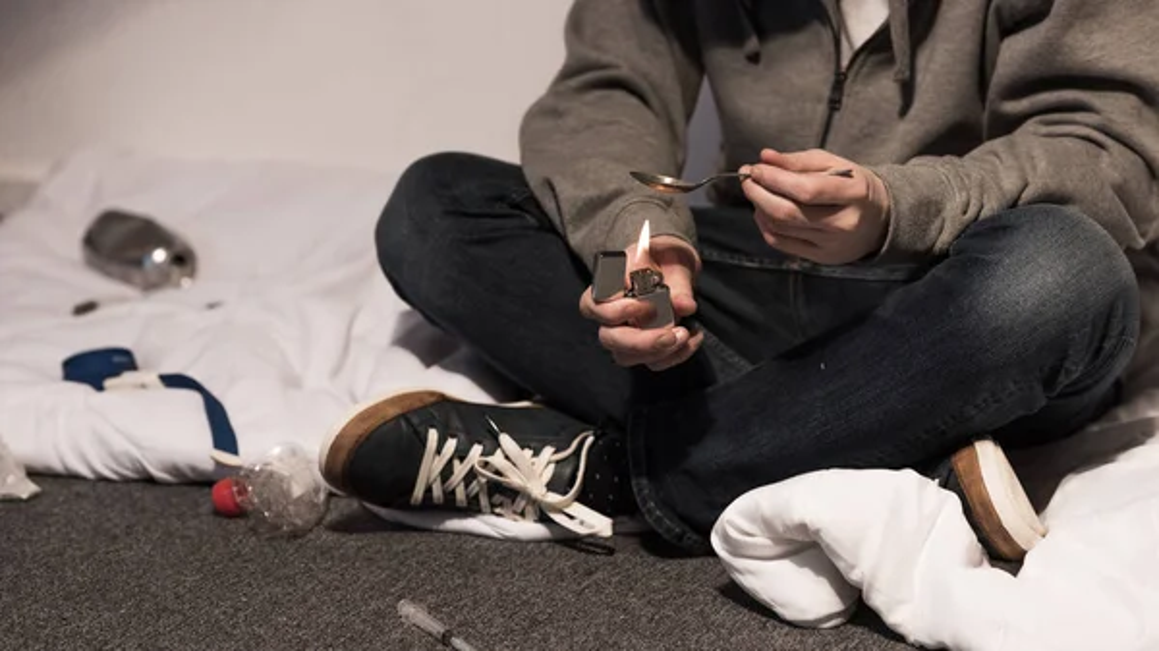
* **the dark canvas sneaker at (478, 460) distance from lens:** 1.7 meters
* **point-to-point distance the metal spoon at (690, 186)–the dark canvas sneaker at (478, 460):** 0.3 meters
